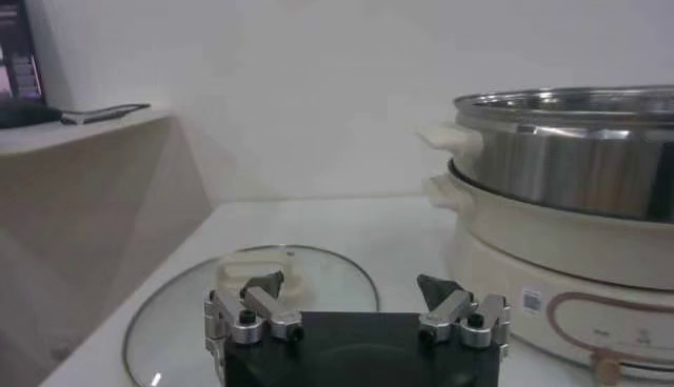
- farther one between the spot at <355, 22> and the cover at pixel <317, 284>: spot at <355, 22>
- the spot at <261, 49> observed depth (cm): 65
- lens-to-spot at <288, 59> distance (cm): 66
- which nearer the steamer at pixel <569, 168> vs the spot at <87, 292>: steamer at pixel <569, 168>
- estimated depth of the spot at <36, 314> (cm): 91
- depth of the spot at <272, 84> (cm): 67
- depth to the spot at <388, 100> (cm): 67
